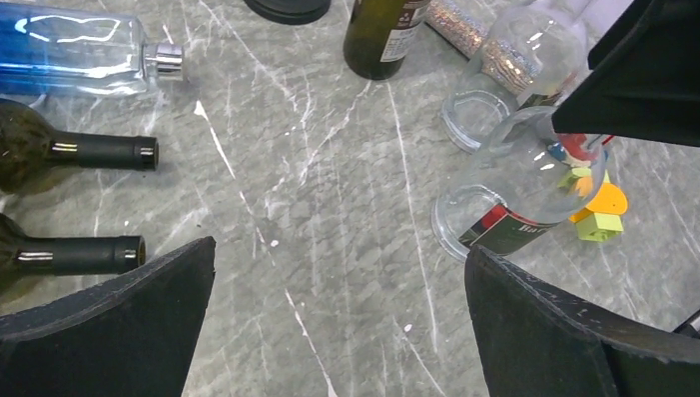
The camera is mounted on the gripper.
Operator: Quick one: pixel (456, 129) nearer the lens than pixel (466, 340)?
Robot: No
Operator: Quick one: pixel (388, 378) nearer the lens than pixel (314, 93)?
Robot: Yes
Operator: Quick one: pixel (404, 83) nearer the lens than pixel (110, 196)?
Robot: No
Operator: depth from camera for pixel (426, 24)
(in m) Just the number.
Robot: 0.579
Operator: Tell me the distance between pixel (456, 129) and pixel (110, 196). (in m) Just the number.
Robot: 0.358
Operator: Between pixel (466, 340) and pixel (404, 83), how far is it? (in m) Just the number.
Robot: 0.301
